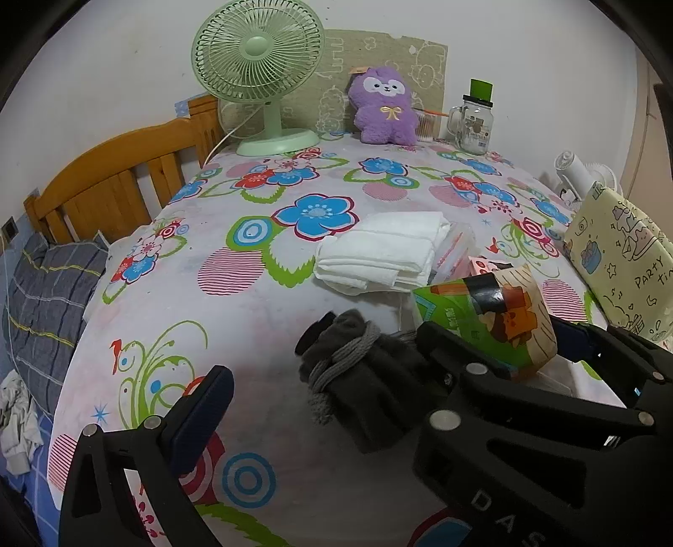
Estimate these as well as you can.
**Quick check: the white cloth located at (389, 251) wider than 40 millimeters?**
Yep.

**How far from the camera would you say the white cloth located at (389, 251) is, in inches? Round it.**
Roughly 6 inches.

